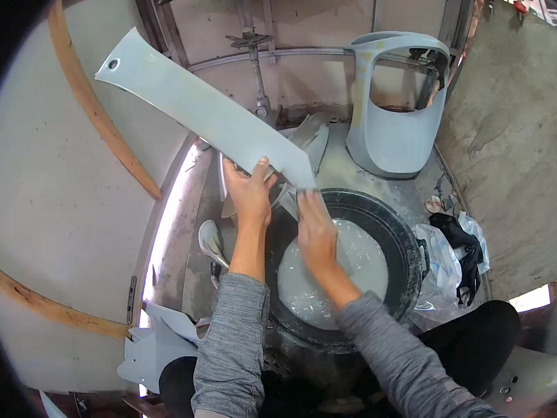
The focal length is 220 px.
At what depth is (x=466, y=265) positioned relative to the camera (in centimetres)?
52.8

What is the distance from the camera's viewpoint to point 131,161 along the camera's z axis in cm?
71.3

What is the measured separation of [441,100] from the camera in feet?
1.890

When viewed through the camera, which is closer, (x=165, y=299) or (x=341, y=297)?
(x=341, y=297)

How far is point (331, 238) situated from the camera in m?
0.358

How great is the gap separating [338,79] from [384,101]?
0.349 meters

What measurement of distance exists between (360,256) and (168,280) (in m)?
0.762

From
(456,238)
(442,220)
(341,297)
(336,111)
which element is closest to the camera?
(341,297)

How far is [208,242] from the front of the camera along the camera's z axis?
760 millimetres

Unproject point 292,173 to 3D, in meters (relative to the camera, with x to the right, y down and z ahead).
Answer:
(0.026, -0.066, 0.393)

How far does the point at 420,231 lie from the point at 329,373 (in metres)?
0.622

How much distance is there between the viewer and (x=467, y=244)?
532 millimetres

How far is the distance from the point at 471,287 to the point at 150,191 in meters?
1.350

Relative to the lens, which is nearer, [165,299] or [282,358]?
[282,358]

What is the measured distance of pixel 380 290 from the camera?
22.52 inches

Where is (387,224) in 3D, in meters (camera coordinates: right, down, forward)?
(0.333, 0.046, 0.595)

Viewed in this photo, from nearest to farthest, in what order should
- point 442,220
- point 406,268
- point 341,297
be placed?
point 341,297 → point 406,268 → point 442,220

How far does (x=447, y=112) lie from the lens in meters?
0.759

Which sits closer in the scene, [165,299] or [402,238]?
[402,238]

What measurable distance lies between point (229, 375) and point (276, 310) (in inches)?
12.36

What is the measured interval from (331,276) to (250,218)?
165mm

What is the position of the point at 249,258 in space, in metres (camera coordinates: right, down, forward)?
(-0.043, 0.071, 0.304)

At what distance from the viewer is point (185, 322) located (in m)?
0.629
